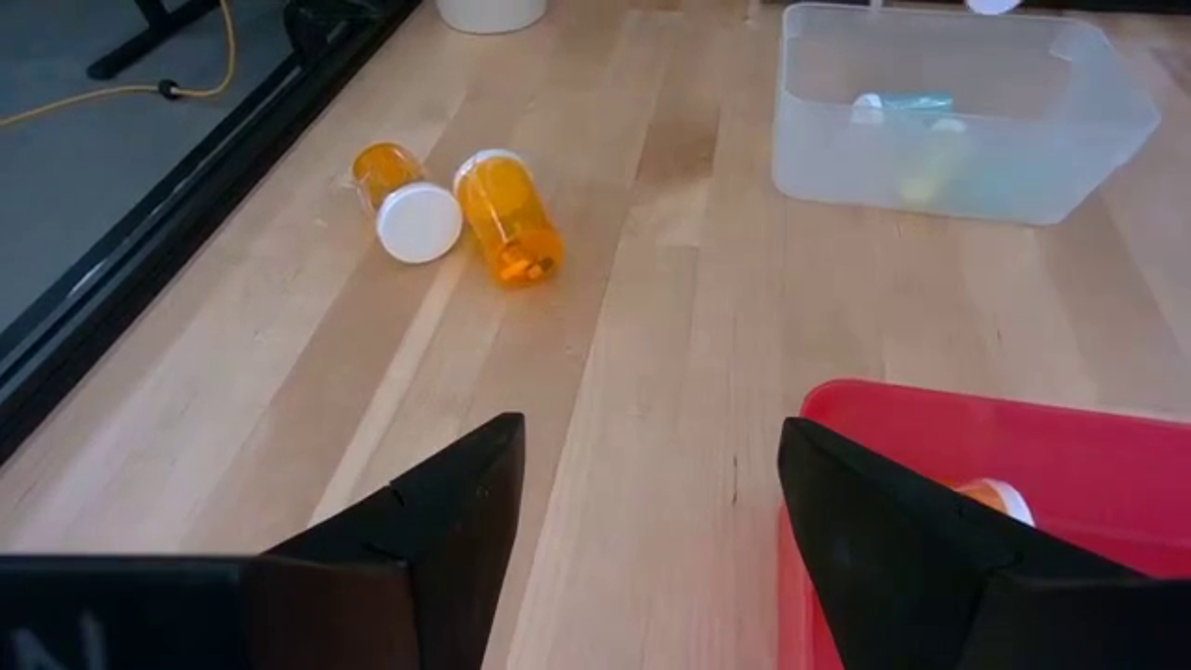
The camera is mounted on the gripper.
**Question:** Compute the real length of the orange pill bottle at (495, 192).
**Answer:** 0.076 meters

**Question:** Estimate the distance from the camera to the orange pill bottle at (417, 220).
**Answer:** 0.320 meters

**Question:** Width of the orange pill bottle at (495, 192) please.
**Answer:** 0.039 meters

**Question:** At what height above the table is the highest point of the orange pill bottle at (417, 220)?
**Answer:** 0.043 meters

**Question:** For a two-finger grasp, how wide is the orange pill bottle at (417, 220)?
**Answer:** 0.036 meters

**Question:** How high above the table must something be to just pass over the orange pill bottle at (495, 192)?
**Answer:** 0.044 meters

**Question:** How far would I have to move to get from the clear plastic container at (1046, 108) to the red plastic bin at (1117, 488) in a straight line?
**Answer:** 0.296 meters

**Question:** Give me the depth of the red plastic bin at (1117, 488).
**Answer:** 0.217 meters

